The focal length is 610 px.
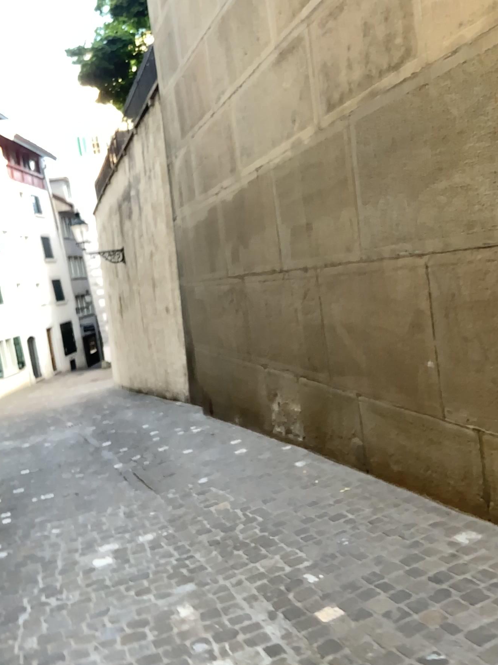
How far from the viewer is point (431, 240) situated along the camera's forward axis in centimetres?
318

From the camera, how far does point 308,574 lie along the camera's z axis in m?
2.92

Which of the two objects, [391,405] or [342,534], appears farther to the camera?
[391,405]

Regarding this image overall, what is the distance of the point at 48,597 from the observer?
314cm

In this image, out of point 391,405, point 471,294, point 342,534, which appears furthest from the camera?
point 391,405

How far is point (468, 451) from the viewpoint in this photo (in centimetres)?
319

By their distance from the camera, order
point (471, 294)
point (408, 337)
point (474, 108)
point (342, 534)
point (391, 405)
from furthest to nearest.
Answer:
point (391, 405), point (408, 337), point (342, 534), point (471, 294), point (474, 108)

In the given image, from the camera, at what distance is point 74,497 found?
4.98m

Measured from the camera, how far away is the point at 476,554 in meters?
2.76

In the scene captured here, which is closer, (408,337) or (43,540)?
(408,337)

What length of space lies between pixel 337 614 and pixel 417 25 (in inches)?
108

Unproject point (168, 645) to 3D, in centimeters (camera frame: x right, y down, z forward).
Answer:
(-32, 126, 249)

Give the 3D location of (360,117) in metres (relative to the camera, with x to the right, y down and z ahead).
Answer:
(0.66, -1.28, 3.62)

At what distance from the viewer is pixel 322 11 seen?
12.7ft

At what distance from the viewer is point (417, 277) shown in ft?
11.0

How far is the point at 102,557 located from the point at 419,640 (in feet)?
6.52

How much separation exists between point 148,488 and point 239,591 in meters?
2.19

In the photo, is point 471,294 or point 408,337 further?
point 408,337

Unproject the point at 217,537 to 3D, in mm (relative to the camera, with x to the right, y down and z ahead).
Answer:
(-187, 1203, 3636)

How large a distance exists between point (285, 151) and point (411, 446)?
242 cm

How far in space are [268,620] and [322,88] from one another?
3.17 metres

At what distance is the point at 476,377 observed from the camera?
3021 millimetres

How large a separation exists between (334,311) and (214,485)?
5.30 ft
